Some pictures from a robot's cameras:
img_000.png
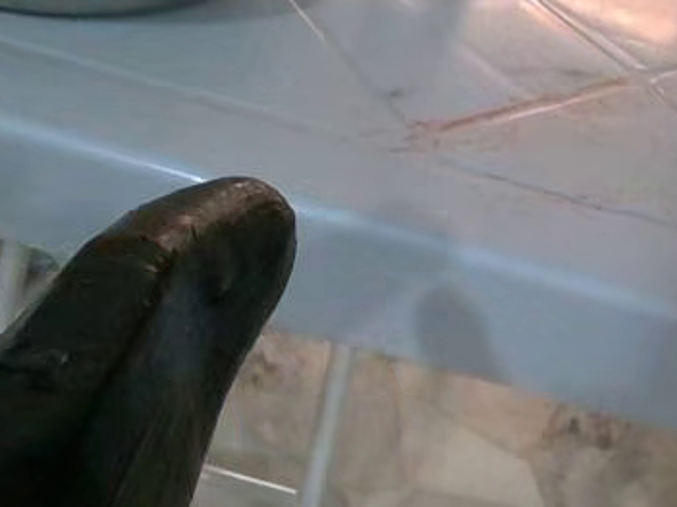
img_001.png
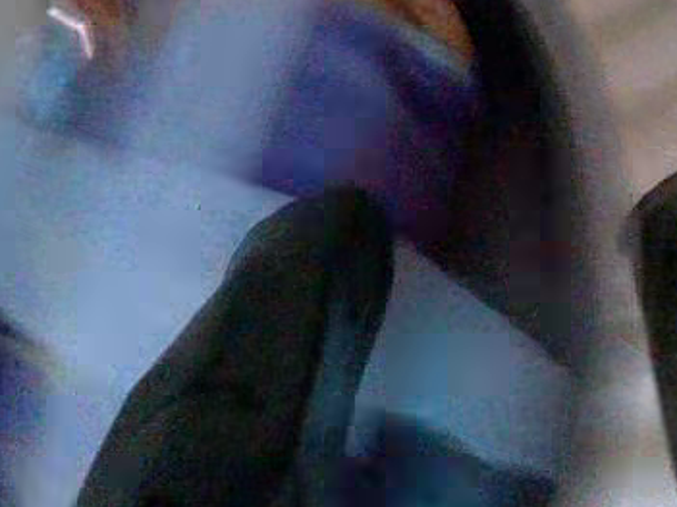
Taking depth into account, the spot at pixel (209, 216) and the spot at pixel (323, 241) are 5.0 cm apart.
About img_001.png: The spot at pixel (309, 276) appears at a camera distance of 7.7 cm.
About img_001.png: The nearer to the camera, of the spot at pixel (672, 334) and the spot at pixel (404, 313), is the spot at pixel (672, 334).
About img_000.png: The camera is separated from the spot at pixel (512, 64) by 28.1 cm.
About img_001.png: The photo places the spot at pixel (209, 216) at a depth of 12.7 cm.
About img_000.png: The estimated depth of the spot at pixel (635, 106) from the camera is 27.1 cm.
